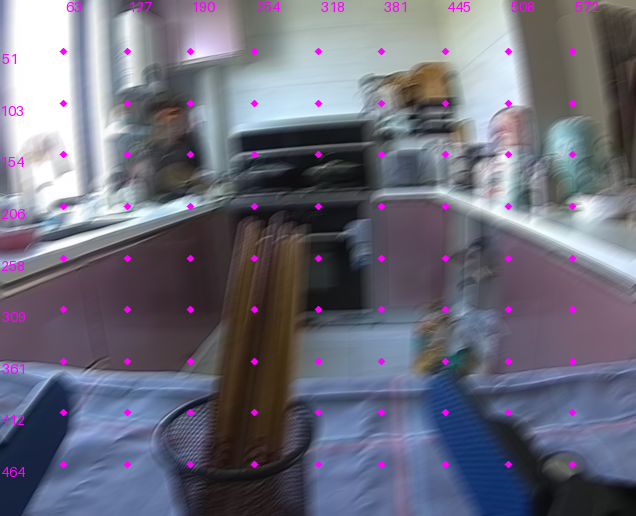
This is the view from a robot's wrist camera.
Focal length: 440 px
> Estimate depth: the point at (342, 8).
Estimated at 9.0 ft.
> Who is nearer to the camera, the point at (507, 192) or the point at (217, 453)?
It's the point at (217, 453).
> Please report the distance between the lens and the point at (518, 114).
The point at (518, 114) sits about 5.4 ft away.
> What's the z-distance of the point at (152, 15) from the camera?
Estimated at 8.4 ft.
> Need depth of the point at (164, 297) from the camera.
Maybe 5.7 ft.
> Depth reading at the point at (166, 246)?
Estimated at 5.9 ft.
